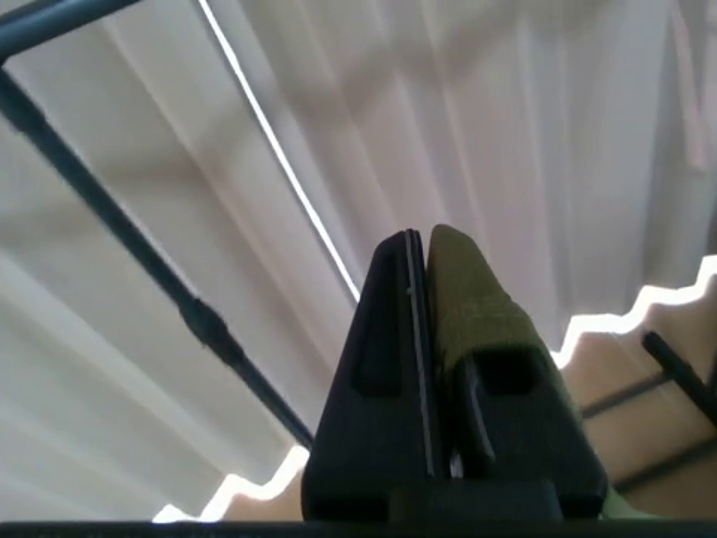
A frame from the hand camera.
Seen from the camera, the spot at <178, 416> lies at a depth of 1008 mm.
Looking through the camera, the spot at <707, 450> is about 948 mm away.
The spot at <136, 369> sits 880 mm from the camera.
